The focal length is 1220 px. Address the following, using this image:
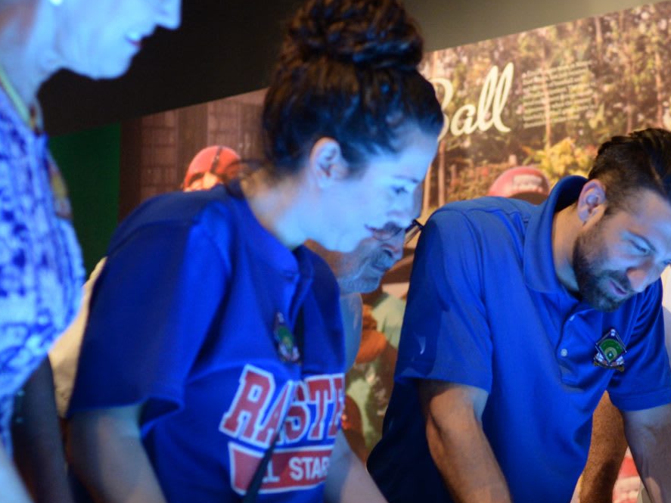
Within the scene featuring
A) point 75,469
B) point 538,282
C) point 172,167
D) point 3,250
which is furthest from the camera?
point 172,167

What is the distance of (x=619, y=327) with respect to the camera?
2131 mm

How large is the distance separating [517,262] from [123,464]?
3.26ft

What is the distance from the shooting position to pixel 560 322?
2.08 meters

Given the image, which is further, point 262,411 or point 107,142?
point 107,142

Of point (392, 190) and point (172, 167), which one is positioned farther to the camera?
point (172, 167)

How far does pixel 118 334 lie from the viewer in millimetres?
1309

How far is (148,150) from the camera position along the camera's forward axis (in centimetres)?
534

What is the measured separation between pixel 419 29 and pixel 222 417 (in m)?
0.53

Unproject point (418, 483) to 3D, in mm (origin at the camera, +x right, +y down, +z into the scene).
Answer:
(144, 400, 2106)

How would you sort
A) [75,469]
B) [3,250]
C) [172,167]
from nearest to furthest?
[3,250] → [75,469] → [172,167]

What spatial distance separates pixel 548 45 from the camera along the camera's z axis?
4077 mm

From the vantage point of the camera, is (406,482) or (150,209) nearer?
(150,209)

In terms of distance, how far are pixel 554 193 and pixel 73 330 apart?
0.94 meters

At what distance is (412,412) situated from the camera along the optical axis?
212 cm

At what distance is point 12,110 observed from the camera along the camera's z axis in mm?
1092

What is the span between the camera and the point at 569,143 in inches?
158

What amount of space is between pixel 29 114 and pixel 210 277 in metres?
0.31

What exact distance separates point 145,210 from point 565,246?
0.93 metres

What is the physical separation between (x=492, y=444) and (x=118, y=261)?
0.93 metres

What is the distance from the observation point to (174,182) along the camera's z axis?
207 inches

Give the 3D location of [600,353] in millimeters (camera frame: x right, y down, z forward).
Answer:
(460, 178, 2100)

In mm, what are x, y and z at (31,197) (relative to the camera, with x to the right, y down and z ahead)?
(-268, -48, 1108)
